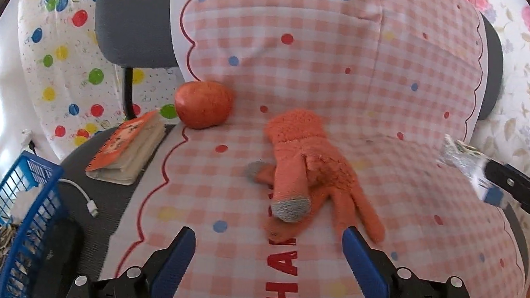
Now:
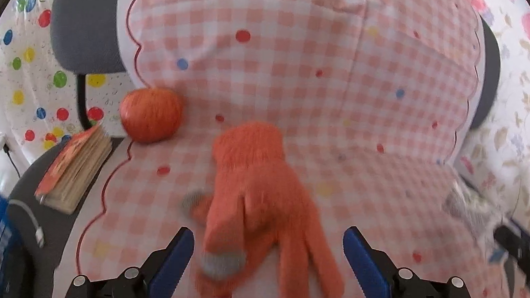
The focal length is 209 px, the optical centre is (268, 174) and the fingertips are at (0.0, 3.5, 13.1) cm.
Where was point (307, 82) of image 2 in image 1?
[339, 78]
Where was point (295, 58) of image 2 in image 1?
[329, 58]
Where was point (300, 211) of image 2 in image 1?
[346, 173]
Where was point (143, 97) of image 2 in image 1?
[200, 87]
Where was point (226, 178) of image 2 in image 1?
[285, 148]
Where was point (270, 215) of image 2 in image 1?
[323, 175]
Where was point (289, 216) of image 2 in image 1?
[338, 176]
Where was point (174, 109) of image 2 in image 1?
[228, 99]
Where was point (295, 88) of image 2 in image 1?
[329, 83]
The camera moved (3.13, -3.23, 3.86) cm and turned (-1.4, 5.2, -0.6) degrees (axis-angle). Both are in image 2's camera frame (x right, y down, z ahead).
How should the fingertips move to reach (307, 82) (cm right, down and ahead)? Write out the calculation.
Same point in image 1: (339, 78)
Lens distortion: too large to triangulate
Depth by eye ≈ 22.4 cm
Right of the camera ≈ 4.6 cm
Down from the camera ≈ -10.6 cm
Offset = (right, down, depth) − fingertips = (4.6, -10.6, 22.4) − (0.0, 3.5, 13.1) = (4.6, -14.1, 9.3) cm
Would closing now pinch that exact spot? no
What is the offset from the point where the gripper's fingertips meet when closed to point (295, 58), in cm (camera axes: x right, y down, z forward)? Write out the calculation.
Same point in image 1: (329, 58)
Lens distortion: too large to triangulate
Depth by eye ≈ 19.9 cm
Right of the camera ≈ 3.0 cm
Down from the camera ≈ -12.4 cm
Offset = (right, down, depth) − fingertips = (3.0, -12.4, 19.9) − (0.0, 3.5, 13.1) = (3.0, -15.9, 6.8) cm
Would closing now pinch that exact spot? no
